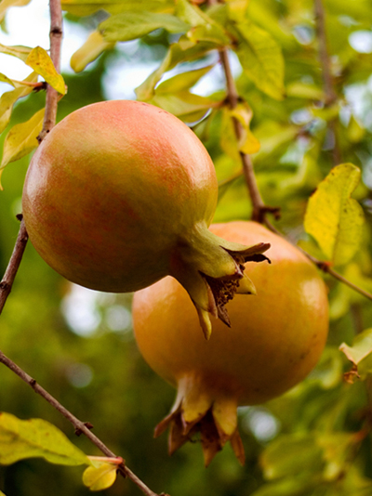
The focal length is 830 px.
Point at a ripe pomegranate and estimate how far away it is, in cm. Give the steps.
Location: (132, 206)
Edge pixels: (45, 139), (253, 290)
Span in pixels = sqrt((253 - 45)**2 + (290 - 139)**2) = 257 px
True span ~ 10.3 cm
Depth = focal length * true span / span in pixels = 830 * 10.3 / 257 = 33.3 cm
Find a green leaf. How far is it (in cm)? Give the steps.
Location: (336, 215)
Edge pixels: (335, 264), (338, 165)
Span in pixels = sqrt((338 - 335)**2 + (264 - 165)**2) = 99 px
True span ~ 5.2 cm
Depth = focal length * true span / span in pixels = 830 * 5.2 / 99 = 43.6 cm
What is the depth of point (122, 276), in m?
0.342
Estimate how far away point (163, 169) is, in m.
0.333
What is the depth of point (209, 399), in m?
0.411
